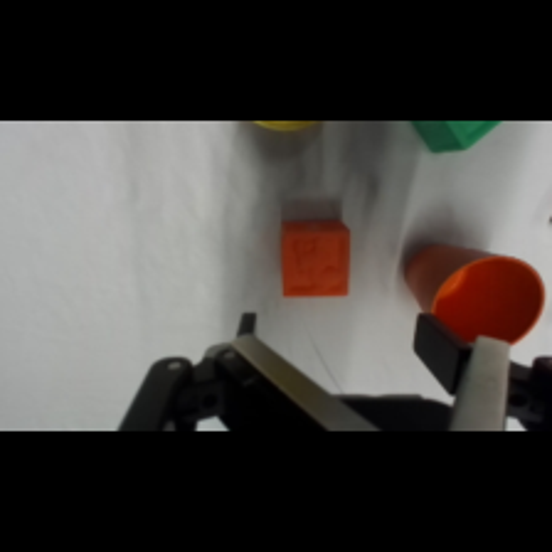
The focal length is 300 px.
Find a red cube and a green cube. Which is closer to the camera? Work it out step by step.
Red cube: pixel (316, 259), depth ≈ 24.3 cm
Green cube: pixel (454, 134), depth ≈ 21.0 cm
Compare the depths: 21.0 < 24.3
Answer: green cube
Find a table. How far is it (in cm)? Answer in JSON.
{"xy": [124, 247], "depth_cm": 29.8}
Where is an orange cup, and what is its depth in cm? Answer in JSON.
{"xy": [484, 294], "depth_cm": 26.7}
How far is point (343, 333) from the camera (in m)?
0.322
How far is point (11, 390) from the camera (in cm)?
36.3
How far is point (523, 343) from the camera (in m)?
0.320
